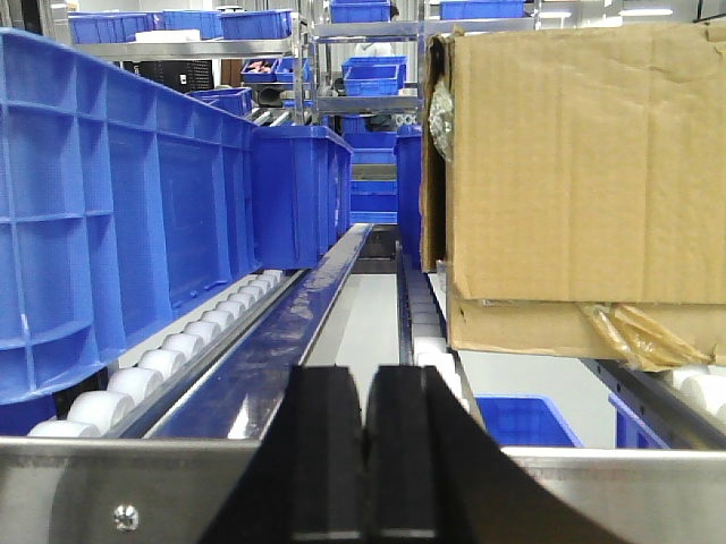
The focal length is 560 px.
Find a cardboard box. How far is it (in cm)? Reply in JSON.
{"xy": [579, 169], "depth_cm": 33.3}
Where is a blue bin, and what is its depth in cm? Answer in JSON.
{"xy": [114, 193], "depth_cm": 32.2}
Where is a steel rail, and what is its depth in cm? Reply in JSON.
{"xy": [137, 482], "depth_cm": 20.7}
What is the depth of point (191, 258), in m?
0.45
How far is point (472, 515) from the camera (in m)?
0.07
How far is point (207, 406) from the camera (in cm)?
28.3
